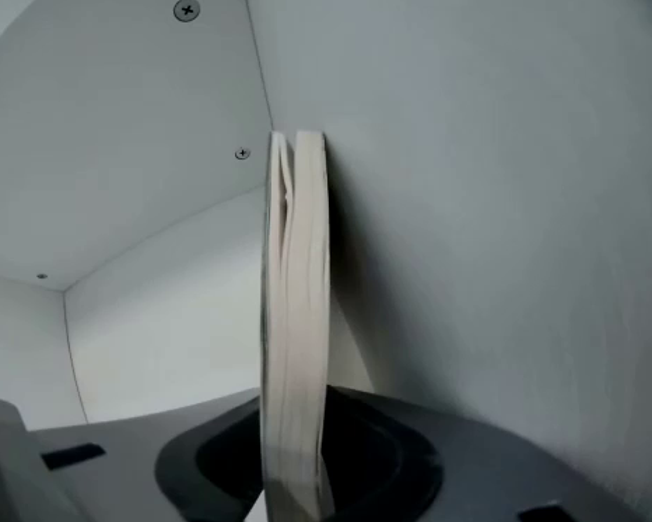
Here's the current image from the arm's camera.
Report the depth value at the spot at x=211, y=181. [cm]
The camera sees the spot at x=211, y=181 at a depth of 19.5 centimeters.
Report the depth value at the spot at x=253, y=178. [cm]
The camera sees the spot at x=253, y=178 at a depth of 21.7 centimeters.
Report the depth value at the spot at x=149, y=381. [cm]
The camera sees the spot at x=149, y=381 at a depth of 16.1 centimeters.
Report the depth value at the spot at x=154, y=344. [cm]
The camera sees the spot at x=154, y=344 at a depth of 17.4 centimeters.
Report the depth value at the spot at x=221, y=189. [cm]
The camera sees the spot at x=221, y=189 at a depth of 21.1 centimeters.
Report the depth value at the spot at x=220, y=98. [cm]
The camera sees the spot at x=220, y=98 at a depth of 12.8 centimeters.
